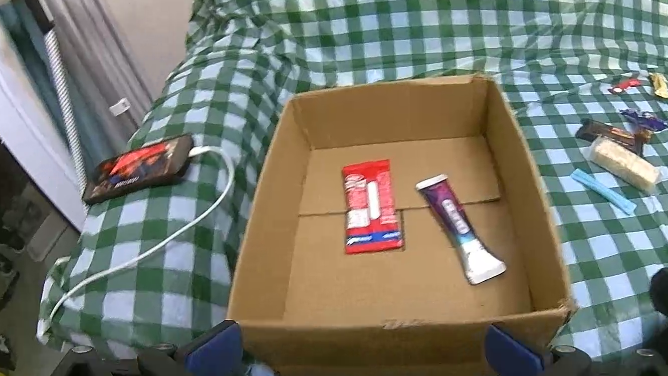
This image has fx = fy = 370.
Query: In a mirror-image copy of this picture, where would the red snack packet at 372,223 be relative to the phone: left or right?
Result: left
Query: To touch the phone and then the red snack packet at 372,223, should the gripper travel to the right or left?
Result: right
